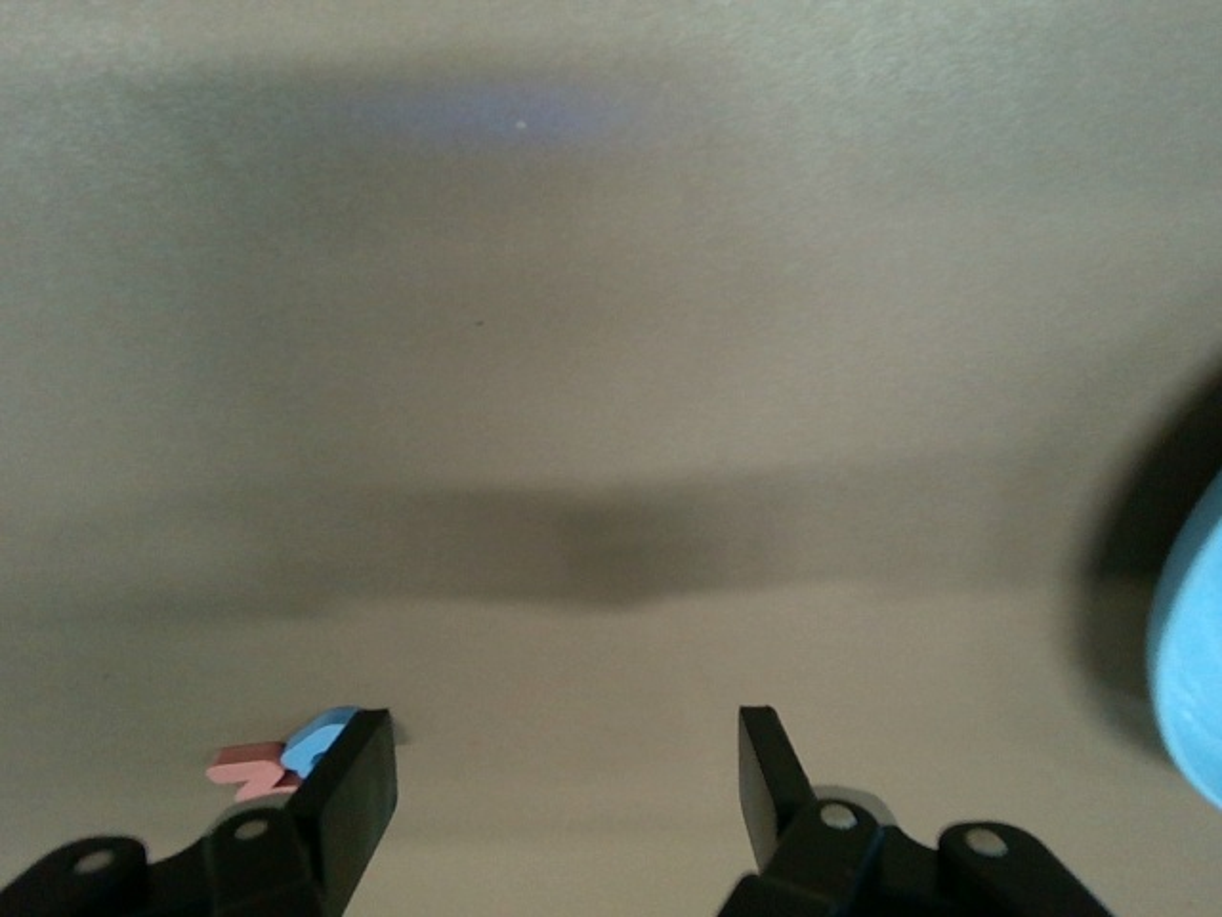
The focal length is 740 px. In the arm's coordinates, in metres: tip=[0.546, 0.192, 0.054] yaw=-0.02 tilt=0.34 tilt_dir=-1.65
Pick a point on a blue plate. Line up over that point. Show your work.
Blue plate: at (1194, 652)
Going straight down, the gripper lands at: (580, 577)
Gap right in the picture ≈ 0.183 m
Gap up in the picture ≈ -0.022 m
Picture right, in the arm's axes = (cos(yaw), sin(yaw)) = (cos(-0.02), sin(-0.02)) = (1.000, -0.020)
Picture up, in the arm's axes = (-sin(yaw), cos(yaw)) = (0.020, 1.000)
Move = gap right × picture right + gap up × picture up = 0.183 × (1.000, -0.020) + (-0.022) × (0.020, 1.000) = (0.183, -0.026) m
Goal = tip + move = (0.546, 0.192) + (0.183, -0.026) = (0.729, 0.166) m
Distance to move = √(0.183² + (-0.026)²) = 0.185 m
Lined up before the move (within 0.02 m)? 0.185 ≥ 0.02, so no
